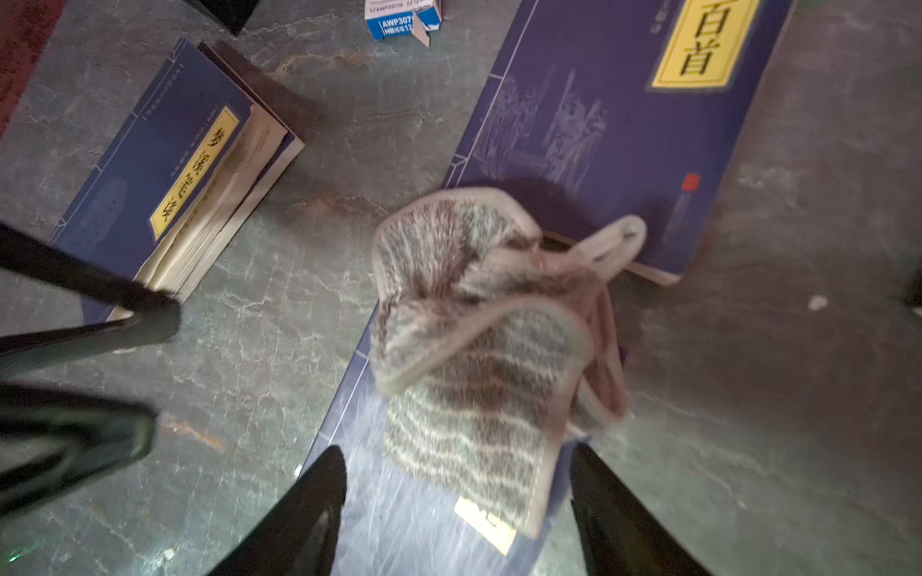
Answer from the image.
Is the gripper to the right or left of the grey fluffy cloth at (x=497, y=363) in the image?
left
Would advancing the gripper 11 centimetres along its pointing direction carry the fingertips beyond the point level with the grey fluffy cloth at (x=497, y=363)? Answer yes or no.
yes
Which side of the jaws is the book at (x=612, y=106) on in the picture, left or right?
right
